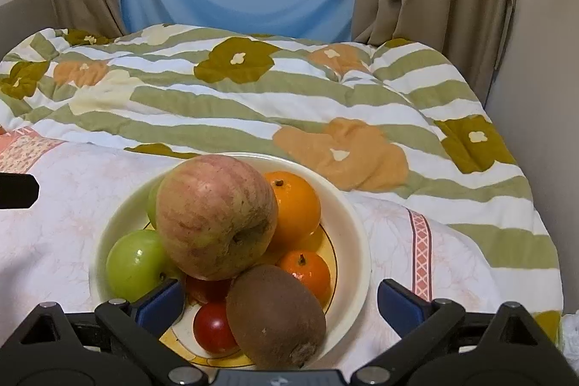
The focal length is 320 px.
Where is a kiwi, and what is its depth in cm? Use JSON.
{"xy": [275, 316], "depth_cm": 15.1}
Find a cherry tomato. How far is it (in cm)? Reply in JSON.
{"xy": [213, 327], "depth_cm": 17.8}
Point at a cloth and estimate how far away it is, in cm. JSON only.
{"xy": [37, 252], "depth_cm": 23.8}
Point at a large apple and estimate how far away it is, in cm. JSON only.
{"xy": [216, 216], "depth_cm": 15.1}
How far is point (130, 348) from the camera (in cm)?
6.6
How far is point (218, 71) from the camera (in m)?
0.844
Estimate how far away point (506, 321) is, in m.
0.069
